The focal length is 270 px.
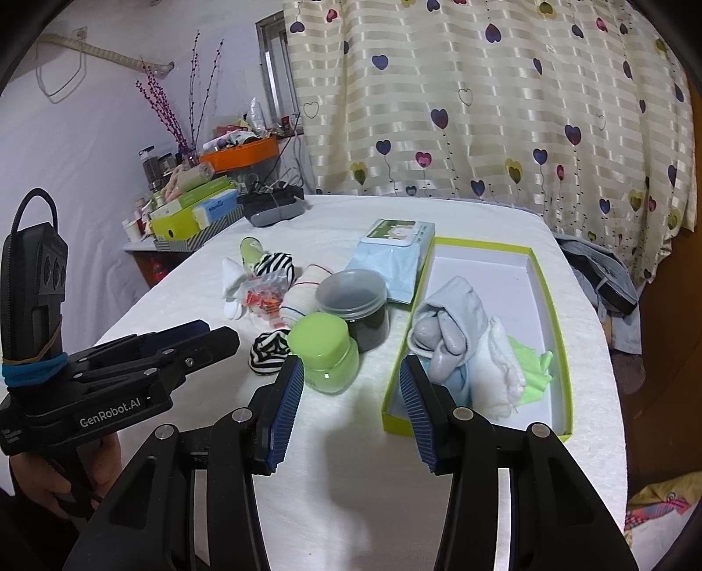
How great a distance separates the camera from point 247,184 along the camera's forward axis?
87.3cm

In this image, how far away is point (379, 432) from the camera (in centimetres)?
19.8

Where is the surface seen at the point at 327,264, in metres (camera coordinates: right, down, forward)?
(-0.035, -0.047, 0.422)

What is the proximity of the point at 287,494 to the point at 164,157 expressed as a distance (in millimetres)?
1445

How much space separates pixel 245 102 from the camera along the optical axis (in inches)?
31.66

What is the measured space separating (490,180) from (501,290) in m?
0.516

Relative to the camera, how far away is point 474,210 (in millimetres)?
518

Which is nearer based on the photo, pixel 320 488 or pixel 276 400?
pixel 276 400

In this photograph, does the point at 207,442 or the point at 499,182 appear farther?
the point at 499,182

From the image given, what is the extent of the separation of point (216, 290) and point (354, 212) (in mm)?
337

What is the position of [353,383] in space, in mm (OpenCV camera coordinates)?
(4, 83, 242)

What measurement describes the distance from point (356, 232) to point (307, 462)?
403 mm

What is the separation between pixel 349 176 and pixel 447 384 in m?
0.738

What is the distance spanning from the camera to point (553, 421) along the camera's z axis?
0.160m

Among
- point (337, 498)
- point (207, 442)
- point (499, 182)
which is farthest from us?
point (499, 182)

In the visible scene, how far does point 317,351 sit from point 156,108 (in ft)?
4.204

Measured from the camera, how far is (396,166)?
2.383 feet

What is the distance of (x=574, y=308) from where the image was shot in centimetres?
25.9

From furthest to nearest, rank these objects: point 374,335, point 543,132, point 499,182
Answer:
1. point 499,182
2. point 543,132
3. point 374,335

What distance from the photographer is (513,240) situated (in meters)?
0.406

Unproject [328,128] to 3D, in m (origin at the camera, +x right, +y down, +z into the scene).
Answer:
(-0.060, -0.475, 0.671)

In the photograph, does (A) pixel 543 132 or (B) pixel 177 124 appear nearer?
(A) pixel 543 132

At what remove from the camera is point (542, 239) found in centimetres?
40.0
